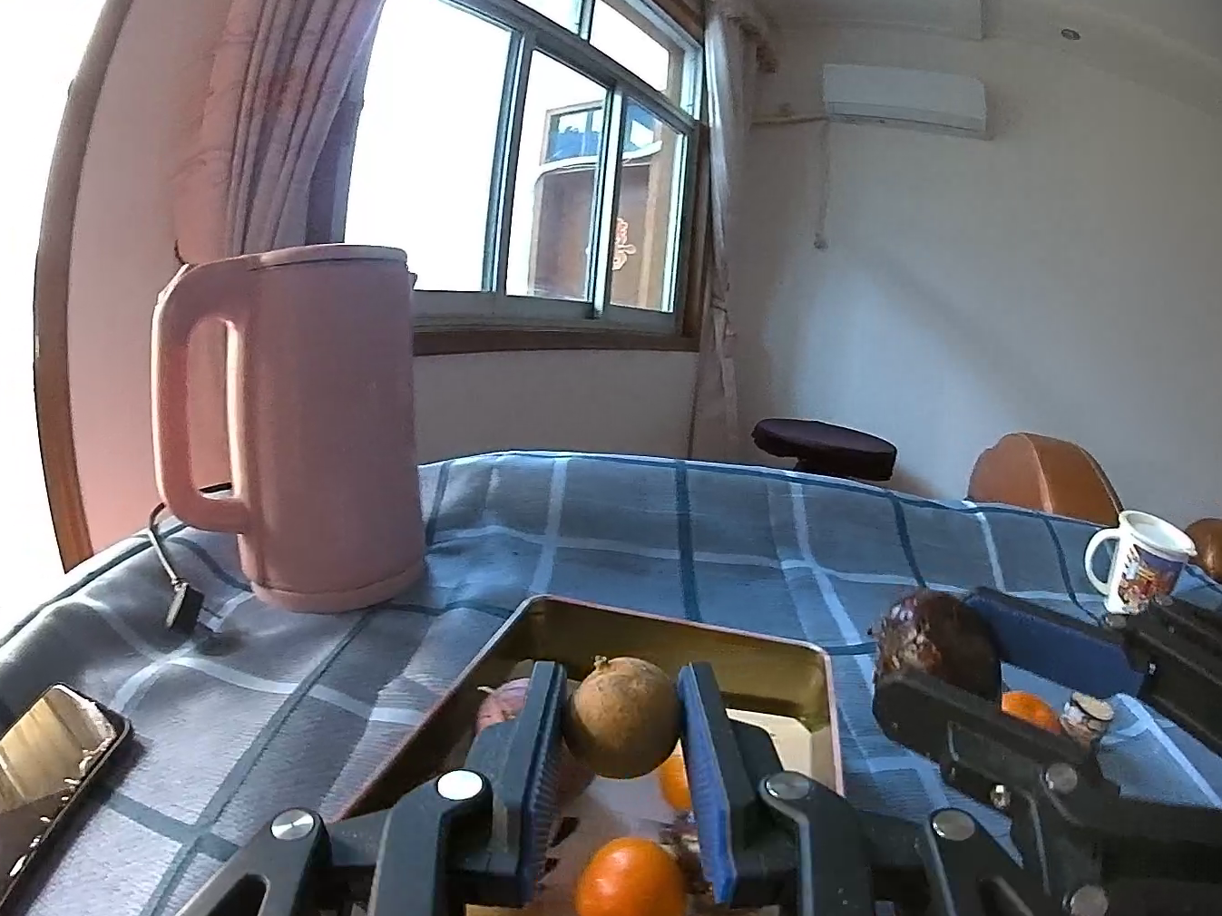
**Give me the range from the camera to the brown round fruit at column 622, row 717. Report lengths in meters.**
0.102m

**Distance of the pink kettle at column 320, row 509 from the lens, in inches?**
12.0in

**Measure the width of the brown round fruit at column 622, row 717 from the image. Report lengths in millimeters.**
22mm

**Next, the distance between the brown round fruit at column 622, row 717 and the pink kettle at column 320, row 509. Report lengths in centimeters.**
27.6cm

